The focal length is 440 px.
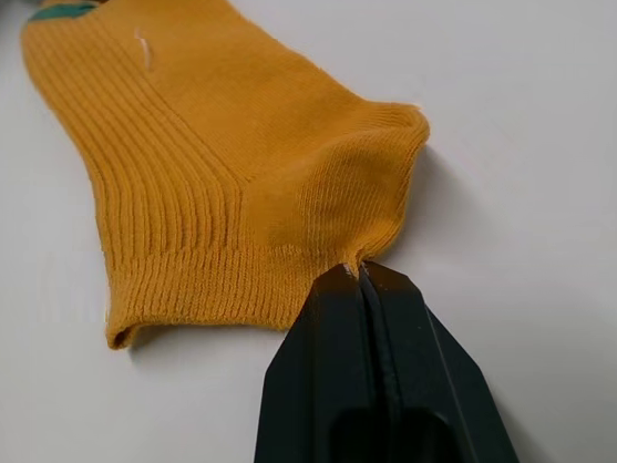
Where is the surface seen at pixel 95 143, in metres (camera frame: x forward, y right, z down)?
(0.136, -0.066, -0.027)

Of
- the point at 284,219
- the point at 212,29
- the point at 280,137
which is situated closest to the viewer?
the point at 284,219

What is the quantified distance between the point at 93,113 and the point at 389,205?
105 mm

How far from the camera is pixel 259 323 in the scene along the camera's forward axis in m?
0.100

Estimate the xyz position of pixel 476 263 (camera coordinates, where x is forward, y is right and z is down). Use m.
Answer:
(0.106, 0.042, 0.008)

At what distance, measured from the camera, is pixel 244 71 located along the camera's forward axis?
141 millimetres

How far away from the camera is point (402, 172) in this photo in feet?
0.339

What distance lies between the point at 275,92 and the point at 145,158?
0.044 m

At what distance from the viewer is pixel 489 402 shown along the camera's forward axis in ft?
0.194

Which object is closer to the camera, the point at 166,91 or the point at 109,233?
the point at 109,233

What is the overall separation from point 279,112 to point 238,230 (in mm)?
42

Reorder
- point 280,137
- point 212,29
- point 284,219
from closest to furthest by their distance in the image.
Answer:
point 284,219, point 280,137, point 212,29

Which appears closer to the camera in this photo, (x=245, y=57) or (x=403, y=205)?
(x=403, y=205)

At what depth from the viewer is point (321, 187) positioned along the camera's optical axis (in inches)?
3.84

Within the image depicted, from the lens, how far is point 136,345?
0.108m

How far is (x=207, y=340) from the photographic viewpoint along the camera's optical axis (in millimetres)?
104

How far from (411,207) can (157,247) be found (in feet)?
0.217

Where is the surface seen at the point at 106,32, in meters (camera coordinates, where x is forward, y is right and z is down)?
(0.164, -0.076, -0.075)

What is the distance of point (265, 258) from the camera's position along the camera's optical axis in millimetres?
105

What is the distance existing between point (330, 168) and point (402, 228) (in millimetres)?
28

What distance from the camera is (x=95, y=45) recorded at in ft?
0.528

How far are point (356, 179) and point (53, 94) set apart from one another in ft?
0.392

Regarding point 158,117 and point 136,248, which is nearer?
point 136,248
